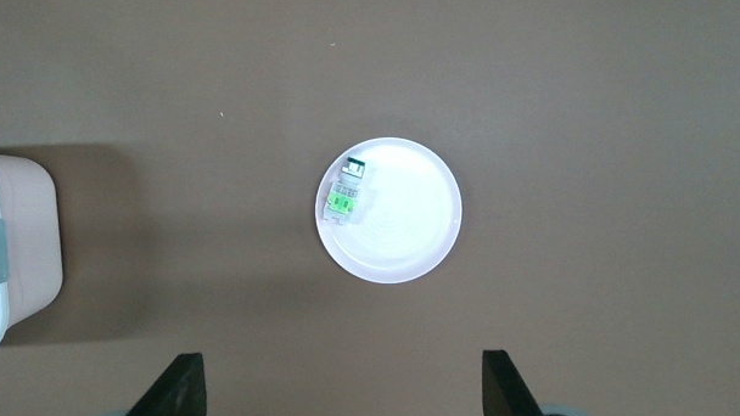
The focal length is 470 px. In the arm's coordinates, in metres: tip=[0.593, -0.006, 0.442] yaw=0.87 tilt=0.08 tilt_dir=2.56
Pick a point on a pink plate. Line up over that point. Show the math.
Pink plate: at (408, 230)
Spot straight below the gripper: (367, 223)
Gap right in the image: about 0.052 m
Gap up in the image: about -0.009 m
Image right, in the arm's axes = (cos(yaw), sin(yaw)) = (cos(0.87), sin(0.87)) = (0.645, 0.764)
Image up, in the arm's axes = (-sin(yaw), cos(yaw)) = (-0.764, 0.645)
Move = gap right * image right + gap up * image up = 0.052 * (0.645, 0.764) + (-0.009) * (-0.764, 0.645) = (0.040, 0.034) m
Goal = tip + move = (0.593, -0.006) + (0.040, 0.034) = (0.633, 0.028) m
Distance to move = sqrt(0.040^2 + 0.034^2) = 0.052 m
Lined up before the move (within 0.02 m)? 0.052 >= 0.02, so no
